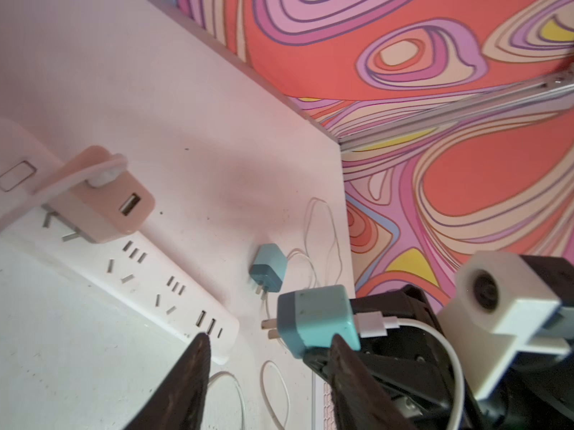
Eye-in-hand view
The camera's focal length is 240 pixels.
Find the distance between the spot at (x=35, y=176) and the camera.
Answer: 116 mm
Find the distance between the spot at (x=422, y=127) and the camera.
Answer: 631 mm
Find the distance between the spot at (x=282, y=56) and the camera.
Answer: 366 mm
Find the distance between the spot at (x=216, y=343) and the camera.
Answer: 209 mm
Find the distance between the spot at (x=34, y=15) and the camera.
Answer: 139 mm
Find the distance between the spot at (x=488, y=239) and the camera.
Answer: 563 mm
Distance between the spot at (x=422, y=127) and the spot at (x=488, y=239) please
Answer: 283 mm
